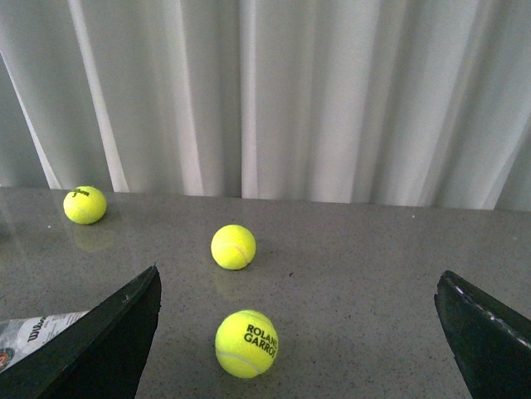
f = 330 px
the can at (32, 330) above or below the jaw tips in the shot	Below.
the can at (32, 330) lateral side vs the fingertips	Left.
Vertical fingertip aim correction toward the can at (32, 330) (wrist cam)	Down.
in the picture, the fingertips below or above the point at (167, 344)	Above.
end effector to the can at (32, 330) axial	146 millimetres.
